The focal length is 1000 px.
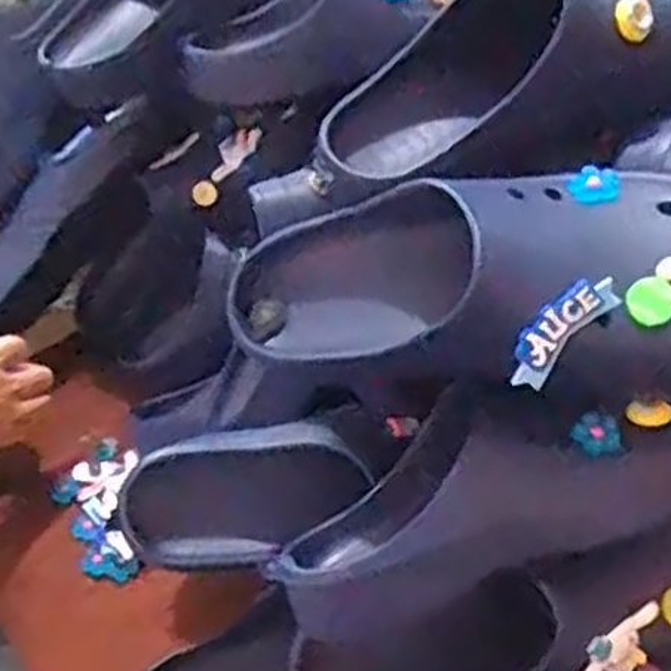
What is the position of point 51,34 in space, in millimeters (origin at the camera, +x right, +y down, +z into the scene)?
(-231, -244, 863)

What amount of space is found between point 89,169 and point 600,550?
61.9cm

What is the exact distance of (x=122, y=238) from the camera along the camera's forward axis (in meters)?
0.968

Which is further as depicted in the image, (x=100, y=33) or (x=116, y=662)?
(x=100, y=33)

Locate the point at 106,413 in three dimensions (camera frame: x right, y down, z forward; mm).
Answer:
(-204, 71, 906)

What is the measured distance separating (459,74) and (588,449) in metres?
0.235

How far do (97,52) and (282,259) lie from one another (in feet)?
1.212

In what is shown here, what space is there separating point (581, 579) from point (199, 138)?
59.4 centimetres

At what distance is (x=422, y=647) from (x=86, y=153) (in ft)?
1.937

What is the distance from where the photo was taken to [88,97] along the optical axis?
903 millimetres

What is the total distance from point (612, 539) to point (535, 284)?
142 mm

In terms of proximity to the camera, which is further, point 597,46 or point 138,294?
point 138,294

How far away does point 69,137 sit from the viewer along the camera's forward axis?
93.5 centimetres

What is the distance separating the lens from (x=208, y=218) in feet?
3.057

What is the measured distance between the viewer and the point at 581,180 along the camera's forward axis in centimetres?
51.1

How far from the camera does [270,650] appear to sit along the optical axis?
0.663 meters

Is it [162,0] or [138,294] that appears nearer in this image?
[162,0]

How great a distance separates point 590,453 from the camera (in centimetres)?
51.6

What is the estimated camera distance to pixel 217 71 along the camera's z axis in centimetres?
82.8

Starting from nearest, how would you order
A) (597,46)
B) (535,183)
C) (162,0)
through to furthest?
1. (535,183)
2. (597,46)
3. (162,0)

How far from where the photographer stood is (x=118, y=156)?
0.946m

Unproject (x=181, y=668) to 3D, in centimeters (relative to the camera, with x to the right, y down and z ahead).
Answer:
(-10.5, 22.8, 67.2)

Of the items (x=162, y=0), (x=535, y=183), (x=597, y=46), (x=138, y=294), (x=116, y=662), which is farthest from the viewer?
(x=138, y=294)
